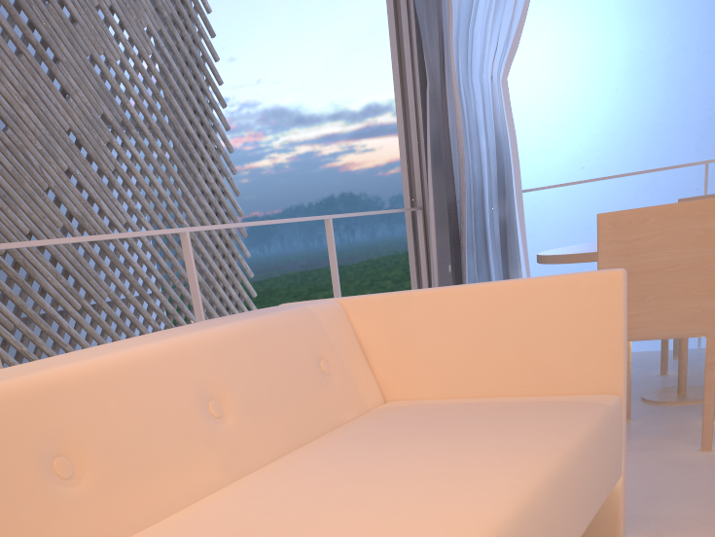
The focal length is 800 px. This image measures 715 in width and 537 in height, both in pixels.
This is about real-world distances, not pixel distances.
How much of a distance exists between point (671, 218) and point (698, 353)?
1.09m

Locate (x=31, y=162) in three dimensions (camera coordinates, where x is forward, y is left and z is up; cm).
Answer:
(353, 130, 39)

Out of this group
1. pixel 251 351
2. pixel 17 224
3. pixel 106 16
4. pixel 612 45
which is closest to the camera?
pixel 251 351

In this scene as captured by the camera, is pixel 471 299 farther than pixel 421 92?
No

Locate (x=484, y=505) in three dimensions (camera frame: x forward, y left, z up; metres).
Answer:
(0.64, -0.11, -0.18)

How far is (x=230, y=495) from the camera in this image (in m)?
0.75

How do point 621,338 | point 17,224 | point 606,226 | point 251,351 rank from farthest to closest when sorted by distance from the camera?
point 17,224 → point 606,226 → point 621,338 → point 251,351

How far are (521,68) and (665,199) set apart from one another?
185cm

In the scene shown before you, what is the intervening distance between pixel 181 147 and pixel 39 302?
143 cm

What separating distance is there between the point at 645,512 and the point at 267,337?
2.00ft

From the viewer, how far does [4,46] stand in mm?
3521

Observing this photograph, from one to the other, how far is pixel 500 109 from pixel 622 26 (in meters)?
6.39

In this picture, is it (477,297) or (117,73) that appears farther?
(117,73)

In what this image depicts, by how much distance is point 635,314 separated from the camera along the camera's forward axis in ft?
4.78

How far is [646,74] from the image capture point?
834 cm

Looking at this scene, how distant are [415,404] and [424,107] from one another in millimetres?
1681

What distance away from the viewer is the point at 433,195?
251 cm

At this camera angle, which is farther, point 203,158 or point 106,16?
point 203,158

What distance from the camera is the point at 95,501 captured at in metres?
0.68

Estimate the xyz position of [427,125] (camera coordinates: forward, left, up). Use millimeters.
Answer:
(2528, -191, 364)

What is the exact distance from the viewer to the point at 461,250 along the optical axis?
8.52 ft

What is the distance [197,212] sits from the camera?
15.3 feet

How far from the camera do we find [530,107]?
29.0ft
